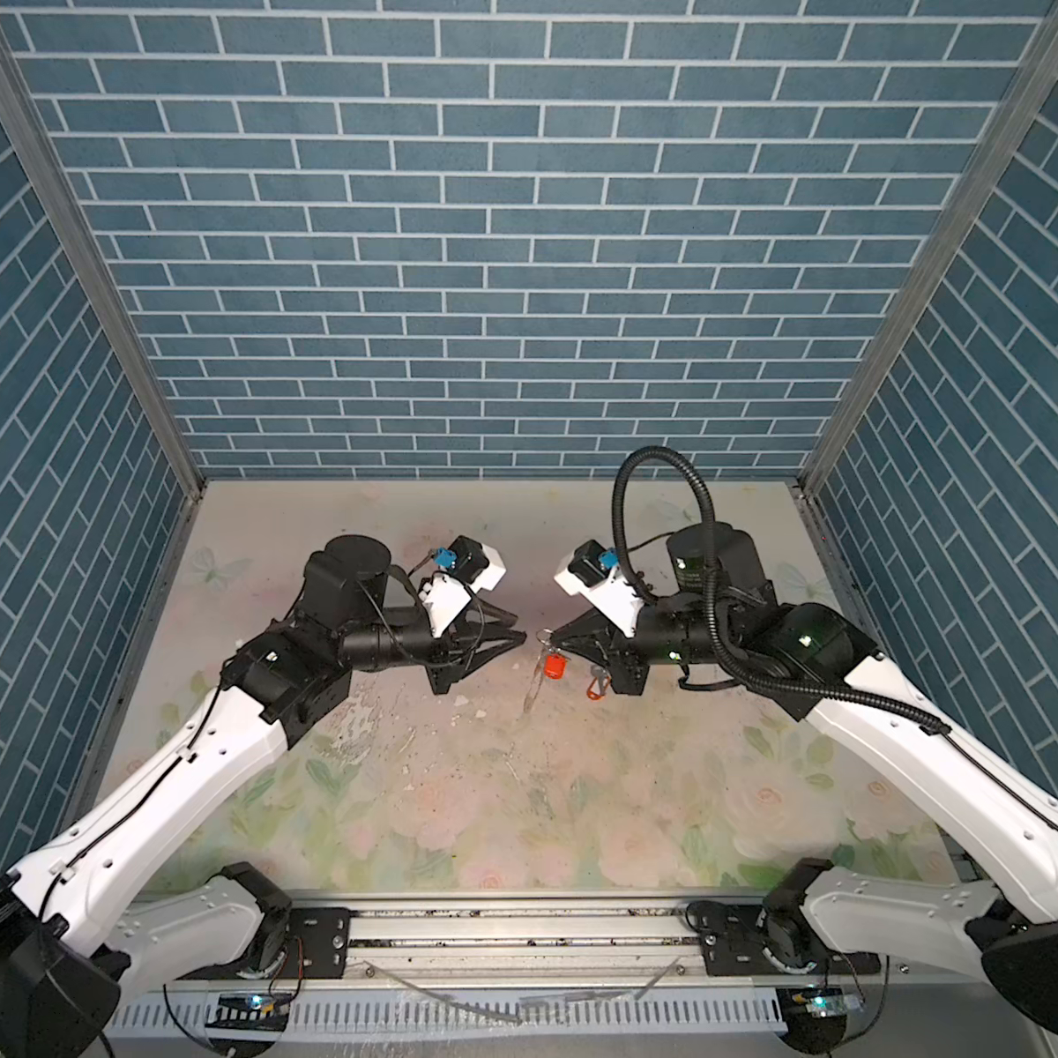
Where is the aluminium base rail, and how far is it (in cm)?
(526, 939), 76.6 cm
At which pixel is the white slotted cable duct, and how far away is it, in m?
(310, 1016), 0.713 m
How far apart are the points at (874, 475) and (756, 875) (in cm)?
67.7
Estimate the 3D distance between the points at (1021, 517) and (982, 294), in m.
0.301
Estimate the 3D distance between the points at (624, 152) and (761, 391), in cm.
48.3
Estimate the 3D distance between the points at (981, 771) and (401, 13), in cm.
89.6
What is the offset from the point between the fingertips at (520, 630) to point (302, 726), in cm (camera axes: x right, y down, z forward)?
-18.7, 5.9, -13.6
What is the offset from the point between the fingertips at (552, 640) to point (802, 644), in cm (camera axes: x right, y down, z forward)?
17.0, -2.7, -19.7
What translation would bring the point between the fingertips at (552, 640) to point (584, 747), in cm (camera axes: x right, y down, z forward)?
6.9, 18.4, 21.6
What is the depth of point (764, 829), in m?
0.842
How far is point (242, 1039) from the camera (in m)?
0.715
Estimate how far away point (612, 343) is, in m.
1.044
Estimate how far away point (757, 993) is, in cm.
72.6
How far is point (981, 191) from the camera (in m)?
0.843
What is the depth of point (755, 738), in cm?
92.1
